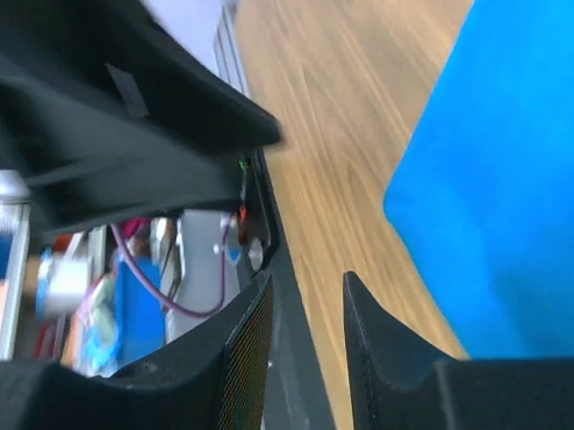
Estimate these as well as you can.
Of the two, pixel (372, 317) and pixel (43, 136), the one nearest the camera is pixel (372, 317).
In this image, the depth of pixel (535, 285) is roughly 152 millimeters.
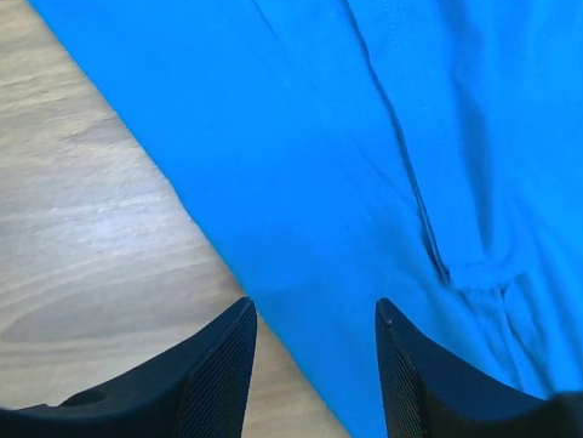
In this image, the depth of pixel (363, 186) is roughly 213 millimeters.
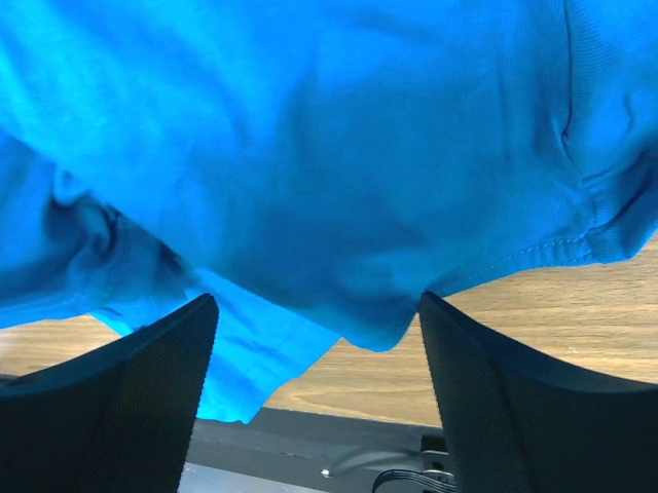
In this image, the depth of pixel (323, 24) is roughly 98 millimeters.
